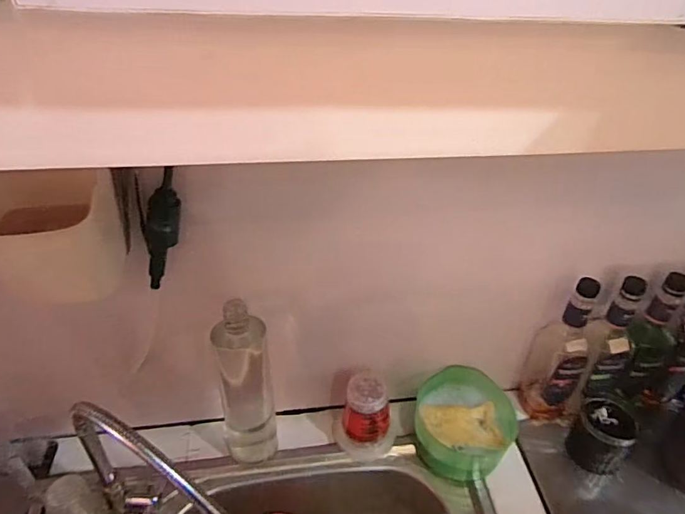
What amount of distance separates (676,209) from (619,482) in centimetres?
42.6

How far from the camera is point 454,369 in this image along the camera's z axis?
80.3 centimetres

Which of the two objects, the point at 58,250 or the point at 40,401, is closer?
the point at 58,250

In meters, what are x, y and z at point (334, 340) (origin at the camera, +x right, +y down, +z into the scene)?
(-0.010, 0.128, 0.748)

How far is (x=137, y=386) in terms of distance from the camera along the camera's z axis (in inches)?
28.03

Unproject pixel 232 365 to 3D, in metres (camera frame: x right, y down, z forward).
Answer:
(-0.150, 0.150, 0.677)

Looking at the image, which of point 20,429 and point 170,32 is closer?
point 170,32

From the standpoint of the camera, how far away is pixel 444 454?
27.74 inches

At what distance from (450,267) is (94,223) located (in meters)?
0.52

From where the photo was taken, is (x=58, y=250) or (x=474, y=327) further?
(x=474, y=327)

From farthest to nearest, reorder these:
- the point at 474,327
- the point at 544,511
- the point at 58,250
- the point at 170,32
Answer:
the point at 474,327, the point at 544,511, the point at 58,250, the point at 170,32

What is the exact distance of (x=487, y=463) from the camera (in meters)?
0.70

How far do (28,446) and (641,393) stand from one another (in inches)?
38.60

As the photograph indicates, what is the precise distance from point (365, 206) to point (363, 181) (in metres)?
0.04

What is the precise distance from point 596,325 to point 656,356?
12.1cm

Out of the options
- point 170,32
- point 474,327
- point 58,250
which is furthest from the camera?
point 474,327

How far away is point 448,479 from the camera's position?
28.18 inches

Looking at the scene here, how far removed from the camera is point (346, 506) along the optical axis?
0.78 m

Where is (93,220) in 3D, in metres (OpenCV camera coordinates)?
(-0.208, -0.031, 0.419)

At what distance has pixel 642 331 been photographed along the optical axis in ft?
2.39

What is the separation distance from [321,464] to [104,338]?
372mm

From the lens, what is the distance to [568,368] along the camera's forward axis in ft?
2.33

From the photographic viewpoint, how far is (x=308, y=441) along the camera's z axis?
2.496 ft
